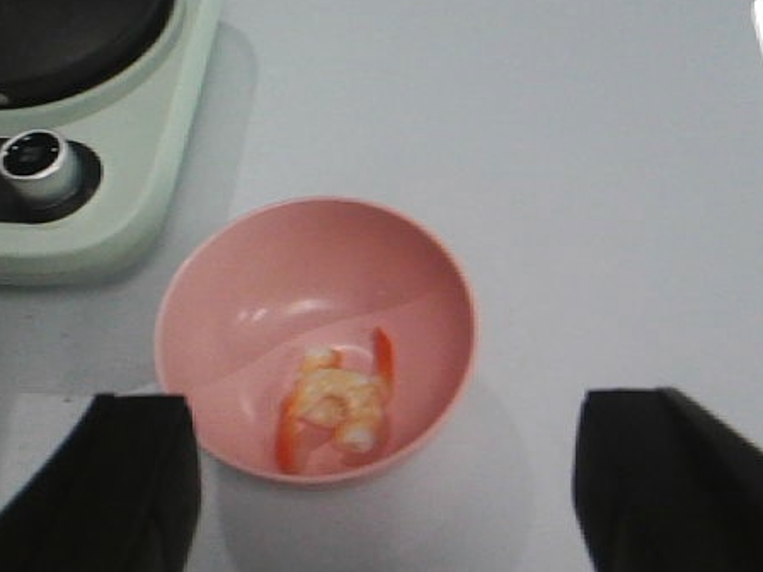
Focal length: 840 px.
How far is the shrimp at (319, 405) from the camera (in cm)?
36.9
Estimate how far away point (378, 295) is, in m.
0.40
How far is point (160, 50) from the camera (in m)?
0.45
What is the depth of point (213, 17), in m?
0.49
